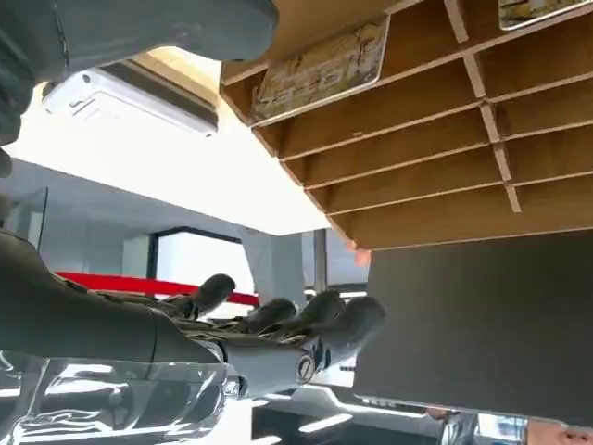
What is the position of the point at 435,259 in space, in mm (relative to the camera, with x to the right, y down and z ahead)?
(105, 28, 309)

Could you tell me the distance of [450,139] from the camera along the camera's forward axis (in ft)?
0.634

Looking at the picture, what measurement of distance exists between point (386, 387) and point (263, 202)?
38.5 centimetres

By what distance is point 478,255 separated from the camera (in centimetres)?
28.9

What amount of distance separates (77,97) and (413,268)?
0.293m

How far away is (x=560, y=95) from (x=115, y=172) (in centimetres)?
47.0

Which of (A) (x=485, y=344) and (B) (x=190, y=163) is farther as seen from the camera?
(B) (x=190, y=163)

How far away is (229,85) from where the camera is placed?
19.5 centimetres

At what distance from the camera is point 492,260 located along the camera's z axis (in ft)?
0.924

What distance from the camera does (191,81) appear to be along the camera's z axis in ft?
1.071

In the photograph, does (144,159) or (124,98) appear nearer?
(124,98)

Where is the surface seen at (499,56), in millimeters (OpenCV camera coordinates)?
(84, -69, 169)

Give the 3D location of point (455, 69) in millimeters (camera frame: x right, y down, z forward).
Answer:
(70, -67, 179)

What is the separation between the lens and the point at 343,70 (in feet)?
0.460

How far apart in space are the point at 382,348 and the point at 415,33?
0.719 feet

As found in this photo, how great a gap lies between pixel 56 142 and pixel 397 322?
0.391m

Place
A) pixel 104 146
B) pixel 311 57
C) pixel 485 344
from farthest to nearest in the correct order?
pixel 104 146 → pixel 485 344 → pixel 311 57

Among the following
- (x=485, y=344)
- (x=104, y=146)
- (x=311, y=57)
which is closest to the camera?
(x=311, y=57)

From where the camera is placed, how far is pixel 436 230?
0.773 feet

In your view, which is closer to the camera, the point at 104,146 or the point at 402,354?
the point at 402,354

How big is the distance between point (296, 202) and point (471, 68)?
1.545 feet

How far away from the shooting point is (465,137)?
0.622ft

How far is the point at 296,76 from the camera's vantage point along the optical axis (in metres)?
0.157
